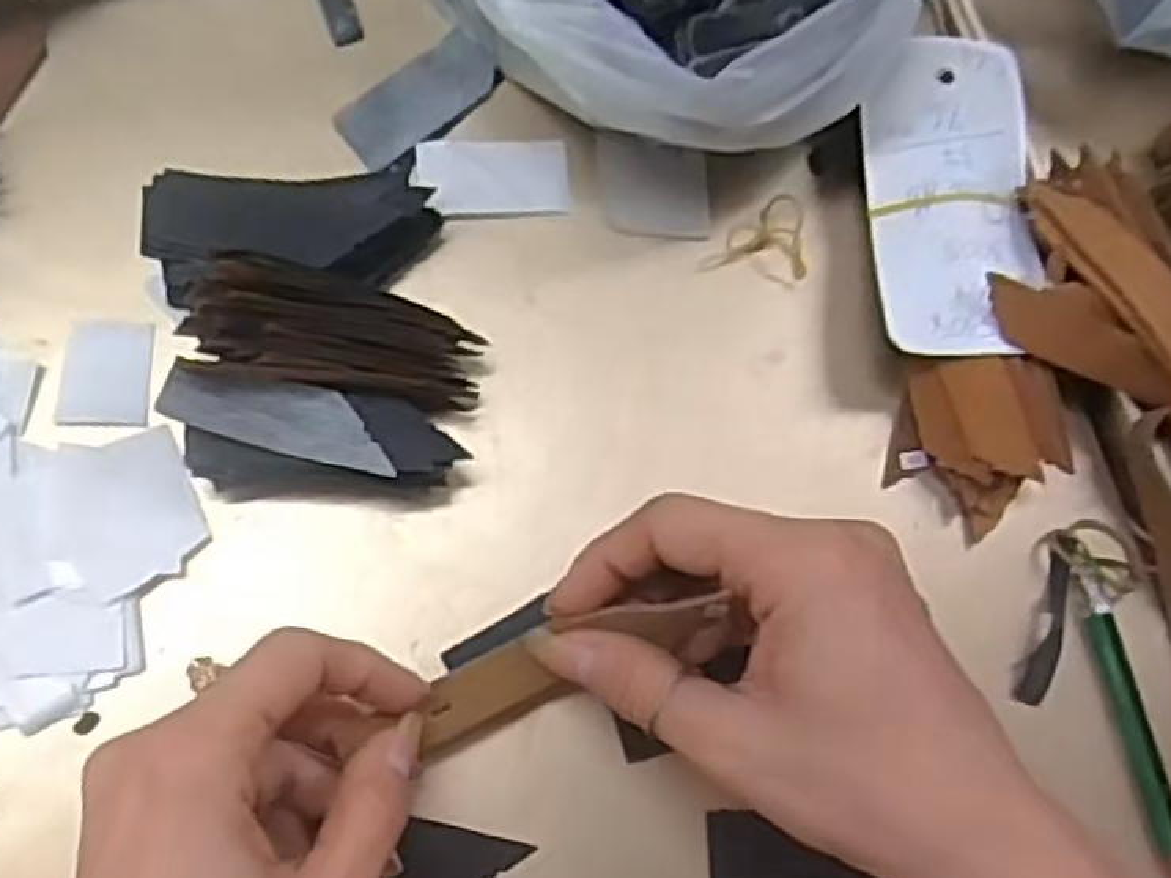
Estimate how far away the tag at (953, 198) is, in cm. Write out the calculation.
Edges: (932, 37), (969, 356)
True size ≈ 9.7 cm
Size in pixels = √((969 - 932)² + (356 - 37)²) = 321 px
Focal length ≈ 1120 px
Depth = focal length × true size / size in pixels = 1120 × 9.7 / 321 = 33.8 cm
